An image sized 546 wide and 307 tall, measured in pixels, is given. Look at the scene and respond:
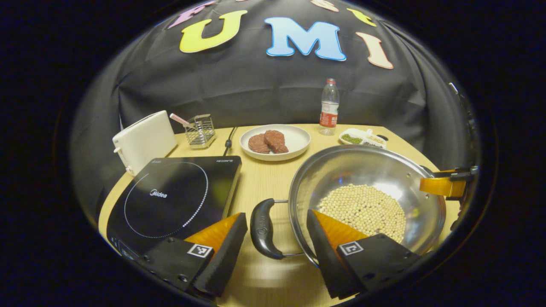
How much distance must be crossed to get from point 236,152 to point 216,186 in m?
0.20

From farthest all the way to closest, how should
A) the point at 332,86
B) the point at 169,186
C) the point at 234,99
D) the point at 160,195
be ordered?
the point at 234,99 > the point at 332,86 > the point at 169,186 > the point at 160,195

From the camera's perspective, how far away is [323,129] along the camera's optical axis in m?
0.45

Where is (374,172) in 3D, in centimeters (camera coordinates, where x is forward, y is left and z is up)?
(22.1, -20.7, -3.8)

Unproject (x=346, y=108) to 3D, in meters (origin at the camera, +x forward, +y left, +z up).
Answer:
(0.503, -0.322, 0.239)

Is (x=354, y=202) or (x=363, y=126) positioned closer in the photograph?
(x=354, y=202)

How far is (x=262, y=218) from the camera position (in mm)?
123

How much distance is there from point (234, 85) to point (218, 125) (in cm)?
21.7

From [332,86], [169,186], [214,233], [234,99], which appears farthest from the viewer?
[234,99]

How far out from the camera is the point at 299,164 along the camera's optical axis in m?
0.32

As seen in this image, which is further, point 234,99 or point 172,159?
point 234,99

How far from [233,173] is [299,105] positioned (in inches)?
16.94

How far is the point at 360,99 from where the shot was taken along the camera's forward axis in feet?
1.54

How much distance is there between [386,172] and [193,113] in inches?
28.69

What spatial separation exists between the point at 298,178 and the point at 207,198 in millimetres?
136

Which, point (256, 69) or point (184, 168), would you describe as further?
point (256, 69)

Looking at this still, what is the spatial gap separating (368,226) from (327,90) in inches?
17.17

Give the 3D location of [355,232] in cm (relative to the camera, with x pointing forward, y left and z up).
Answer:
(8.2, -7.0, -7.3)

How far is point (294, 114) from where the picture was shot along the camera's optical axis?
54.0cm

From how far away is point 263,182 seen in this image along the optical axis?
280 mm

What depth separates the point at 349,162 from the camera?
23.4 centimetres

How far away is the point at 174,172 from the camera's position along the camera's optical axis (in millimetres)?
224

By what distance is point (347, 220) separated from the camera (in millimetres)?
165
